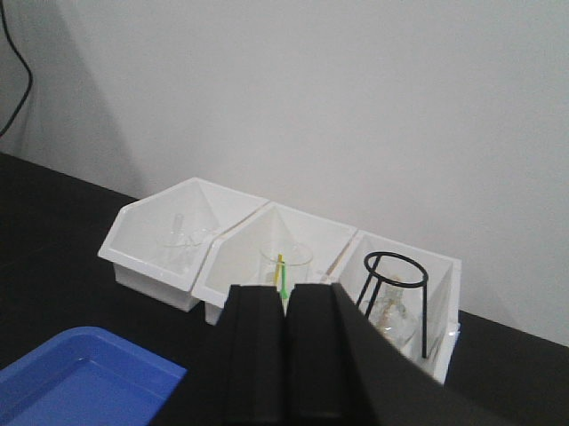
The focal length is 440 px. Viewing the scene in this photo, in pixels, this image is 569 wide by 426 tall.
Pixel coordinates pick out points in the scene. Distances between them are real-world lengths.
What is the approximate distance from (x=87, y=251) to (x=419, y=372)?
744 mm

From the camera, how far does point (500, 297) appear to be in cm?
70.5

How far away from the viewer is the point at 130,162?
93.8 centimetres

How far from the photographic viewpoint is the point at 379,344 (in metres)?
0.09

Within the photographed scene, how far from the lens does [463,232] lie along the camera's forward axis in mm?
698

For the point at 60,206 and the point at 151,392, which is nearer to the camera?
the point at 151,392

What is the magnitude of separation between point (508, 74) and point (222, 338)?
25.45 inches

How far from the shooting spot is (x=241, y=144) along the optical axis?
814mm

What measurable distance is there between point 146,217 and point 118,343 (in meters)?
0.23

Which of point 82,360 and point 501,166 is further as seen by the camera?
point 501,166

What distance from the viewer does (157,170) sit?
91.4 cm

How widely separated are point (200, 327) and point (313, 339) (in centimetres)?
53.4

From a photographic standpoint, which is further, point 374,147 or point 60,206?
point 60,206

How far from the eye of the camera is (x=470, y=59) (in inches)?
24.63

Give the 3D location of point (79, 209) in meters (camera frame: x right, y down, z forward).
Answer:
(-0.399, 0.018, 0.866)

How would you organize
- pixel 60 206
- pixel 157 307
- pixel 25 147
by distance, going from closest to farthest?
1. pixel 157 307
2. pixel 60 206
3. pixel 25 147

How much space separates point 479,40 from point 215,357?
2.142 feet

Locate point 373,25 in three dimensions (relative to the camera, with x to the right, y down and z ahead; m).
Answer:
(0.137, -0.266, 0.665)

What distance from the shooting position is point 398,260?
0.61m

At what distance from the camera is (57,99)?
967 millimetres

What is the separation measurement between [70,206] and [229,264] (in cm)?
43.6

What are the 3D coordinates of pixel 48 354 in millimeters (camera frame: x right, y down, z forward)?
(-255, 168, 481)

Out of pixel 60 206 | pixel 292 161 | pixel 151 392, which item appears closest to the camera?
pixel 151 392
